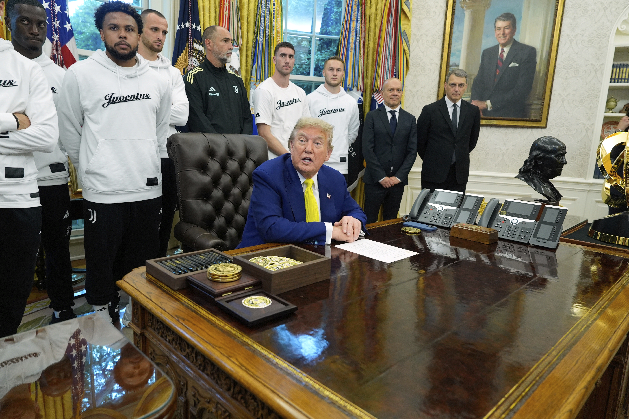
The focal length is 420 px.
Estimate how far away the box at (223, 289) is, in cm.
123.9
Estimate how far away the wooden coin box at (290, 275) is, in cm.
137.0
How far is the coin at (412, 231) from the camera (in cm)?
211.4
